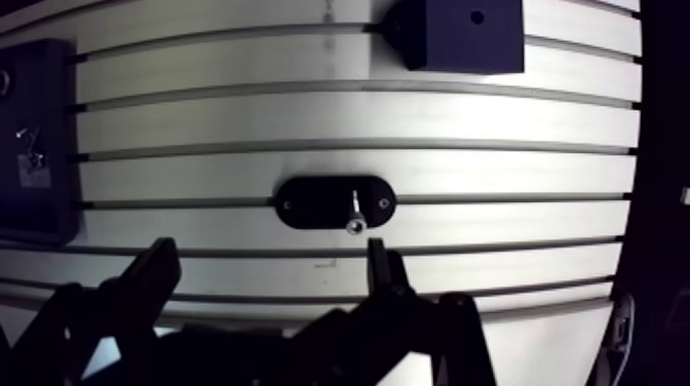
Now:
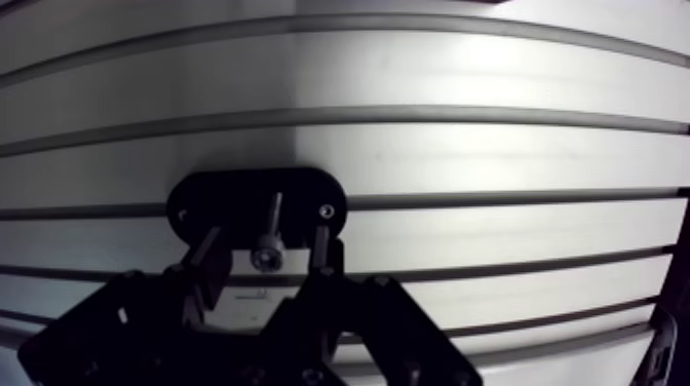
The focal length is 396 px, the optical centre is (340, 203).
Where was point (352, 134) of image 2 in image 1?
[400, 156]
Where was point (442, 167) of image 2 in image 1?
[455, 178]
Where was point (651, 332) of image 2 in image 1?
[611, 303]
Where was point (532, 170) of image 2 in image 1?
[513, 180]
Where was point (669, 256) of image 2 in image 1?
[620, 243]
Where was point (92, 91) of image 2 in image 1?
[219, 117]
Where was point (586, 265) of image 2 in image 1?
[555, 247]
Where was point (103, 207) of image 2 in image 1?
[216, 201]
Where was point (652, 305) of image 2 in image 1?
[610, 283]
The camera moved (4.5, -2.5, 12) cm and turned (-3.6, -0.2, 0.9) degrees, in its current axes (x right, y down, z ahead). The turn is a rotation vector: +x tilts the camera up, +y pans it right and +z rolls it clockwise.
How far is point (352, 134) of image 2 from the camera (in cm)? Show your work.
Same point in image 1: (400, 156)
Lens distortion: small
Without the rotation = (400, 156) rotated by (3.6, 0.2, -0.9) degrees = (401, 130)
Parallax in x = 401 - 352 = 49 px
Pixels from centre = 401 - 340 = 61 px
Depth = (focal length · move right - pixels from centre · move ahead) / parallax = (396 · 4.5 - 61 · 12) / 49 = (1782 - 732) / 49 = 1050 / 49 = 21.4 cm
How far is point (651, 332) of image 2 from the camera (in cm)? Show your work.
Same point in image 1: (611, 303)
Lens distortion: too large to triangulate
Depth ≈ 25.6 cm
